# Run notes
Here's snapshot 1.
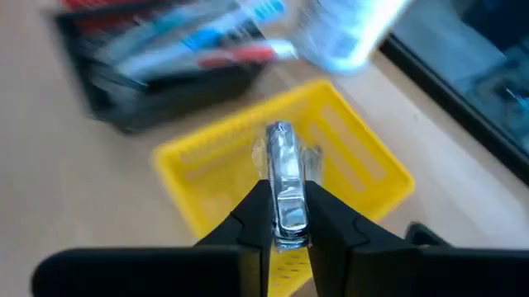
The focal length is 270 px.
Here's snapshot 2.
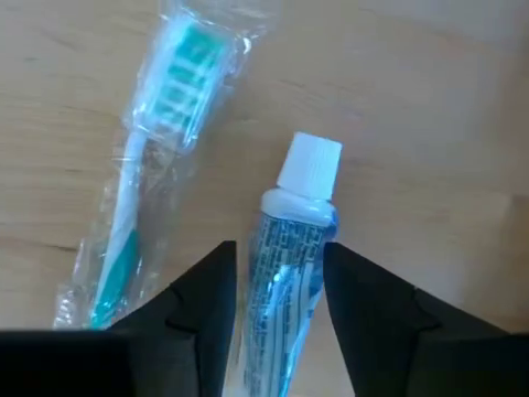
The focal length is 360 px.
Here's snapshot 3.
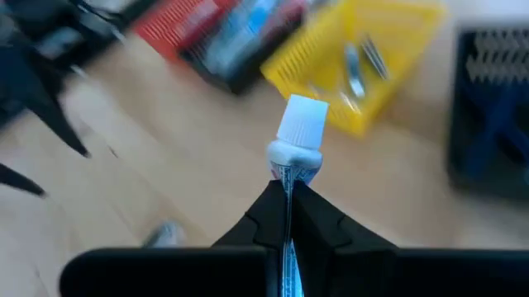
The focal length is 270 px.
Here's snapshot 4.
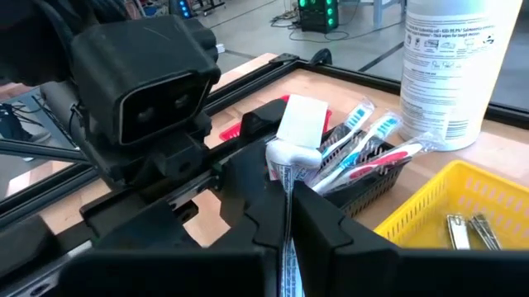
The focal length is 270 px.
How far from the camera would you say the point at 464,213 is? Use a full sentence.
The point at 464,213 is at a depth of 290 mm.
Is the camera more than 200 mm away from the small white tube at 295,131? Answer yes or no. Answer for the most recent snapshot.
no
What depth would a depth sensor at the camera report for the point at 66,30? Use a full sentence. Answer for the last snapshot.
The distance between the lens and the point at 66,30 is 126 mm.
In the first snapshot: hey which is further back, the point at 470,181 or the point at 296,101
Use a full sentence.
Between the point at 470,181 and the point at 296,101, the one lying at greater depth is the point at 470,181.
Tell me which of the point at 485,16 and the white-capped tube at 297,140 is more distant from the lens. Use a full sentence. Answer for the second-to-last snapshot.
Checking the point at 485,16 against the white-capped tube at 297,140, the farther from the camera turns out to be the point at 485,16.
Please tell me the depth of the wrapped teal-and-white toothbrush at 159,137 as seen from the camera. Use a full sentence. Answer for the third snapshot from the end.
Along the camera's viewing axis, the wrapped teal-and-white toothbrush at 159,137 is 111 mm out.
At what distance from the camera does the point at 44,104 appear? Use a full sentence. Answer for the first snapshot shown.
In camera coordinates, the point at 44,104 has a depth of 232 mm.
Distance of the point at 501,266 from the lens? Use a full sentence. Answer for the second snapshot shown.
From the look of it, the point at 501,266 is 136 mm from the camera.
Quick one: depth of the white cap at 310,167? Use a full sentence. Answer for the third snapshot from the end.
The distance between the camera and the white cap at 310,167 comes out to 106 mm.
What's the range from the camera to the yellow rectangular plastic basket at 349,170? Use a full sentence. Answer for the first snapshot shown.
Along the camera's viewing axis, the yellow rectangular plastic basket at 349,170 is 237 mm out.
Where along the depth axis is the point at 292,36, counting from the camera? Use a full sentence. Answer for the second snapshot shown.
The photo places the point at 292,36 at a depth of 108 mm.
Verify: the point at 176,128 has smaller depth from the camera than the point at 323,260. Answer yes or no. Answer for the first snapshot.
no
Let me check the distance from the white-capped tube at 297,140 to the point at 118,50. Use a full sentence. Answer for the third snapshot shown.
The point at 118,50 lies at a distance from the white-capped tube at 297,140 of about 552 mm.
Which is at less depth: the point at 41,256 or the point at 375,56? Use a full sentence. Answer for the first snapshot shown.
Of the two, the point at 41,256 and the point at 375,56, the one nearest the camera is the point at 41,256.
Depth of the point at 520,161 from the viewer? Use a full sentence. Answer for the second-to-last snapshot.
From where the picture was taken, the point at 520,161 is about 194 mm away.
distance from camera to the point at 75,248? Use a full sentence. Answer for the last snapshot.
The depth of the point at 75,248 is 118 mm.
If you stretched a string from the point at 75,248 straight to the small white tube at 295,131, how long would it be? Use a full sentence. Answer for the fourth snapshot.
A straight line from the point at 75,248 to the small white tube at 295,131 would be 110 mm long.
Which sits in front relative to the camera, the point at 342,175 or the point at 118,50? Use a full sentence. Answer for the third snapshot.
Measured from the camera, the closer of the point at 342,175 and the point at 118,50 is the point at 342,175.
